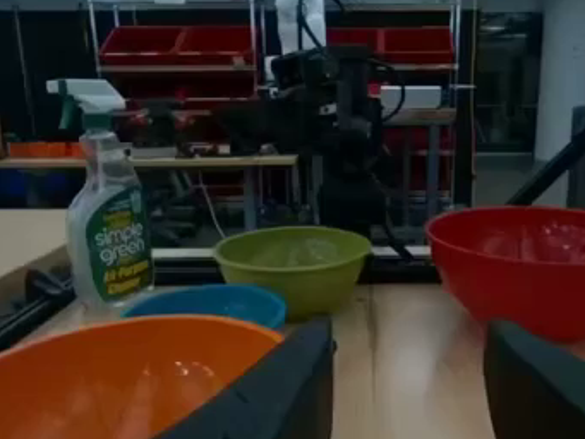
**Question:** lateral/vertical alignment correction for the orange bowl seen at (86,390)
I need it in cm. Roughly is fine.
**Answer:** 22 centimetres to the left and 18 centimetres down

**Question:** Given the gripper's current pointing direction, how far ahead of the fingertips is the orange bowl seen at (86,390)? I need it in cm. Roughly is fine.
**Answer:** ~25 centimetres

